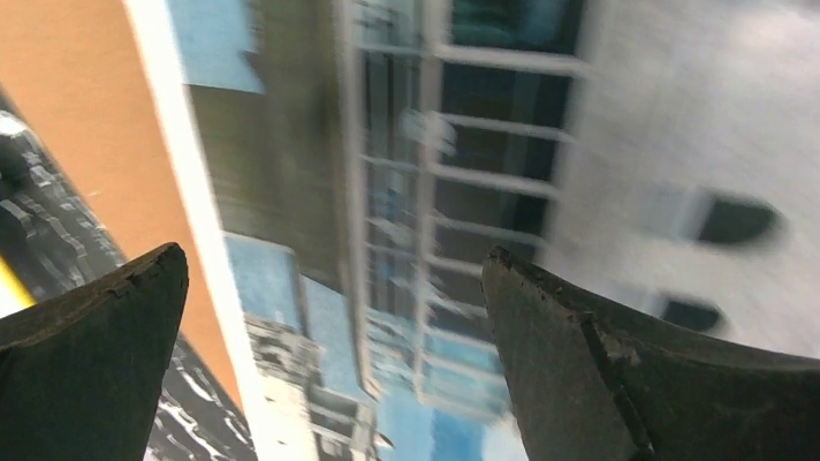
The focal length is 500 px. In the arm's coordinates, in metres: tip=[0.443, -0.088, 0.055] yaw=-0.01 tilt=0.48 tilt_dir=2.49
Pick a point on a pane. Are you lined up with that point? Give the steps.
Pane: at (510, 21)
Where the gripper would land: (365, 204)
Error right in the image ≈ 0.036 m
Error up in the image ≈ 0.066 m
Image right, in the arm's axes = (cos(yaw), sin(yaw)) = (cos(-0.01), sin(-0.01)) = (1.000, -0.010)
Image up, in the arm's axes = (-sin(yaw), cos(yaw)) = (0.010, 1.000)
Move = error right · image right + error up · image up = 0.036 · (1.000, -0.010) + 0.066 · (0.010, 1.000) = (0.037, 0.066) m
Target = tip + move = (0.443, -0.088) + (0.037, 0.066) = (0.480, -0.022) m
Length of the move = √(0.037² + 0.066²) = 0.076 m
Lined up (within 0.02 m)? 0.076 ≥ 0.02, so no
